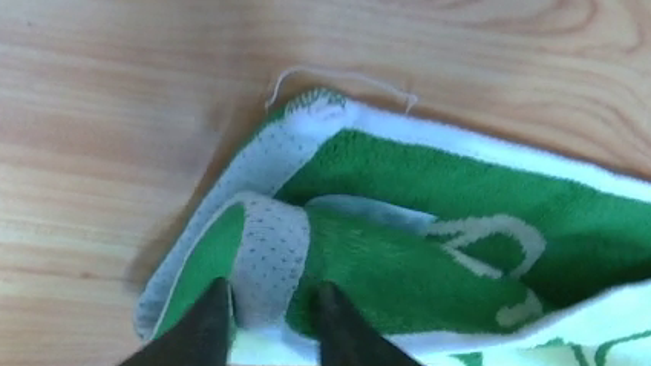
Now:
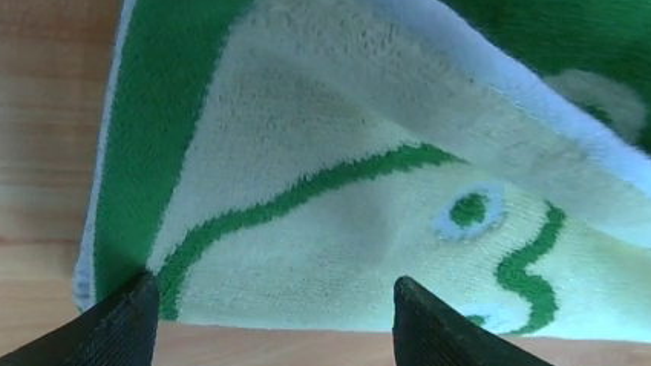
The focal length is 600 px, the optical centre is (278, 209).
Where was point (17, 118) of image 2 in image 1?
[135, 208]
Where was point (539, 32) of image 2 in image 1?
[480, 197]
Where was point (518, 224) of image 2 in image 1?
hidden
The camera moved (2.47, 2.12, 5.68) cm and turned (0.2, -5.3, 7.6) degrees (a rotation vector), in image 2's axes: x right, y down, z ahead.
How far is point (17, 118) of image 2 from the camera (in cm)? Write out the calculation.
In image 1: (135, 208)
Lens distortion: small
Corrected for the turn = (135, 208) rotated by (-0.2, 5.3, -7.6) degrees = (194, 225)
Disparity in x = 194 - 17 = 177 px
Pixels from centre = 194 - 278 = -84 px
Depth = (focal length * move right - pixels from centre * move ahead) / disparity = (600 * 2.47 - (-84) * 5.68) / 177 = (1482 - (-477.12)) / 177 = 1959.12 / 177 = 11.1 cm
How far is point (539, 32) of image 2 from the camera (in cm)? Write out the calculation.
In image 1: (480, 197)
Lens distortion: small
Corrected for the turn = (480, 197) rotated by (-0.2, 5.3, -7.6) degrees = (540, 167)
Disparity in y = 167 - 32 = 135 px
Pixels from centre = 167 - 209 = -42 px
Depth = (focal length * move down - pixels from centre * move ahead) / disparity = (600 * 2.12 - (-42) * 5.68) / 135 = (1272 - (-238.56)) / 135 = 1510.56 / 135 = 11.2 cm
